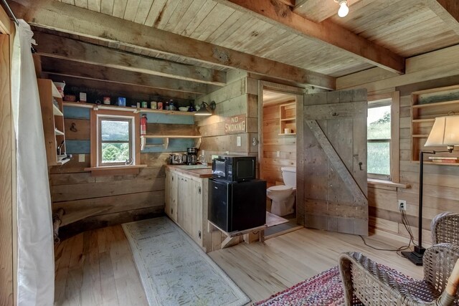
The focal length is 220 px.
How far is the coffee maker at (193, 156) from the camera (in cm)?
376.4
